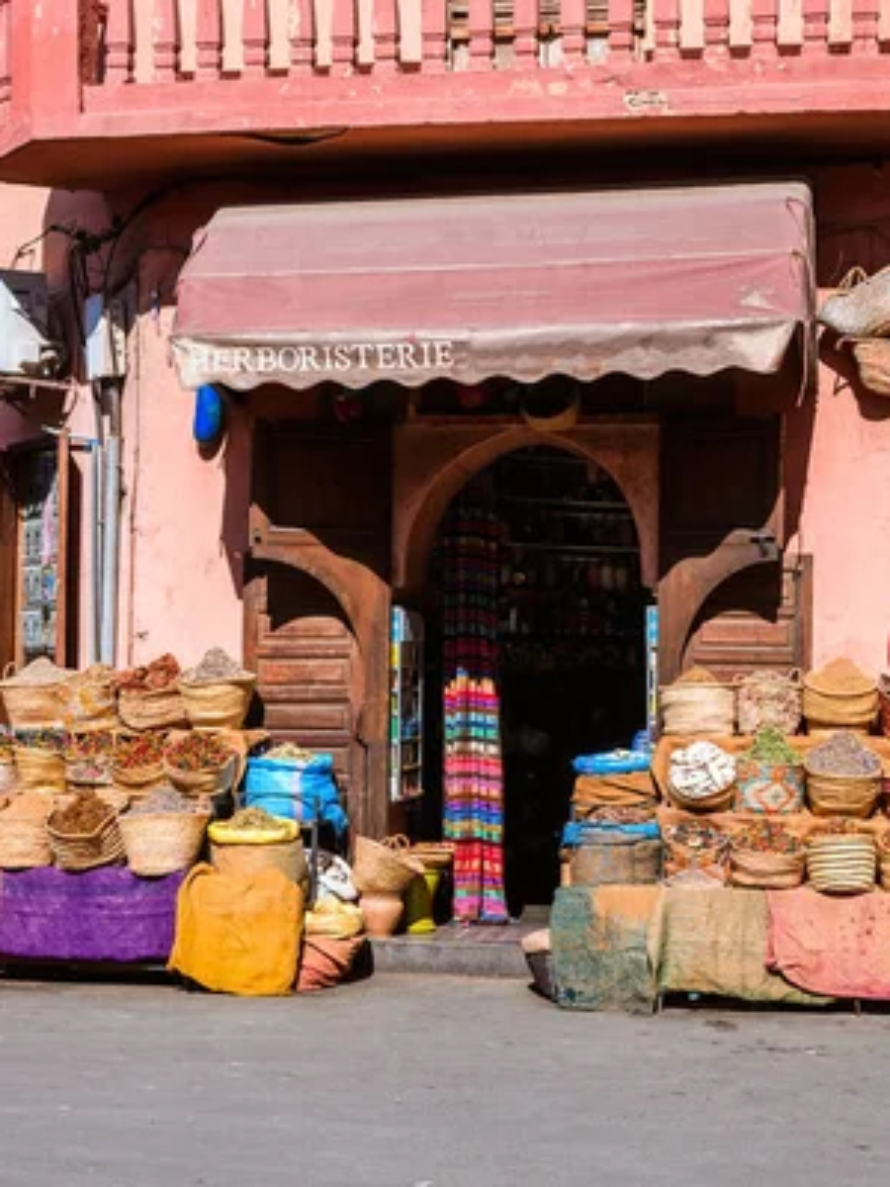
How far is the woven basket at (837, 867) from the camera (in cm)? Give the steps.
Opposite edges: (805, 863), (877, 863)
Real size: about 33.0 cm
Size in pixels = 877 - 805 = 72 px
Focal length: about 2090 px
Depth = focal length * real size / size in pixels = 2090 * 33.0 / 72 = 957.9 cm
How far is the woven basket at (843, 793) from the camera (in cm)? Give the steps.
Opposite edges: (805, 791), (881, 795)
Real size: about 35.8 cm
Size in pixels = sqrt((881 - 805)^2 + (795 - 791)^2) = 76 px
Depth = focal length * real size / size in pixels = 2090 * 35.8 / 76 = 984.5 cm
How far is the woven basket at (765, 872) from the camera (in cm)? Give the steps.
Opposite edges: (727, 868), (804, 873)
Real size: about 36.1 cm
Size in pixels = sqrt((804 - 727)^2 + (873 - 868)^2) = 77 px
Depth = focal length * real size / size in pixels = 2090 * 36.1 / 77 = 979.9 cm
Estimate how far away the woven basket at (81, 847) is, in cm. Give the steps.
Opposite edges: (50, 849), (122, 840)
Real size: about 35.6 cm
Size in pixels = sqrt((122 - 50)^2 + (849 - 840)^2) = 73 px
Depth = focal length * real size / size in pixels = 2090 * 35.6 / 73 = 1019.2 cm
